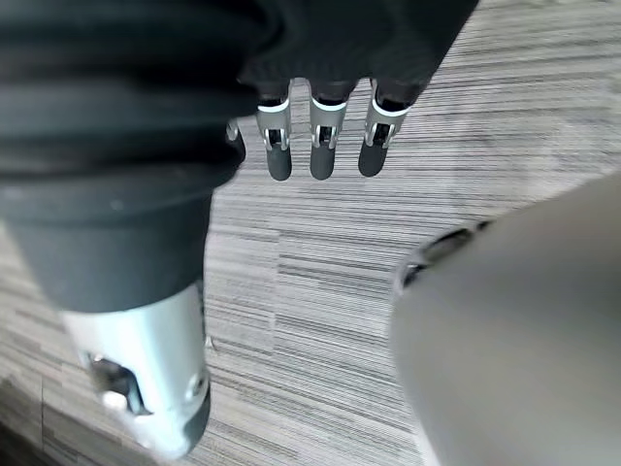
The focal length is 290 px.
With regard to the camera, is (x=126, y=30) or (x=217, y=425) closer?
(x=126, y=30)

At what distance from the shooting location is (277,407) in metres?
0.658

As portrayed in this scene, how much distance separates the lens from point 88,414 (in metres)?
0.929

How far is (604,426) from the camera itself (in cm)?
6.4

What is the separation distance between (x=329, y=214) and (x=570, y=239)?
1.608ft

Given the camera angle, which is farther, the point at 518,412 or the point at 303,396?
the point at 303,396

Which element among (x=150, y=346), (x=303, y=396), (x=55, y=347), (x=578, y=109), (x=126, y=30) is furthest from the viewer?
(x=55, y=347)

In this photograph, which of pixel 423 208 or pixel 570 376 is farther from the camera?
pixel 423 208

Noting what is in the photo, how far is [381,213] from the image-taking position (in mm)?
544

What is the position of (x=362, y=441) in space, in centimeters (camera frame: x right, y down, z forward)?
(11.9, 39.1, 58.1)

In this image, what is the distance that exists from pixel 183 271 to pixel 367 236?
20.43 inches

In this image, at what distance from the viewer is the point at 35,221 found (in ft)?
0.152

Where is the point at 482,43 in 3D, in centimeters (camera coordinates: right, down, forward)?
(28.8, -32.2, 46.6)

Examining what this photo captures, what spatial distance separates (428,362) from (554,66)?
57.5cm

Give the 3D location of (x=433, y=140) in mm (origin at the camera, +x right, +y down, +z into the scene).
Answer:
(224, -179, 503)

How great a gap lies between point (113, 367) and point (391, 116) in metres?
0.130

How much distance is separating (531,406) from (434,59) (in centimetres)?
9.2

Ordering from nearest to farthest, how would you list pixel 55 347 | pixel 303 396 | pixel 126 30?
pixel 126 30 → pixel 303 396 → pixel 55 347

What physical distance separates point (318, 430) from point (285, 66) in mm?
704

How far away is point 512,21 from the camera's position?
1.486ft

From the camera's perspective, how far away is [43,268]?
53 mm

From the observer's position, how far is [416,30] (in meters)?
0.062

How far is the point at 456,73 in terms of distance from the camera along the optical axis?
48.1cm
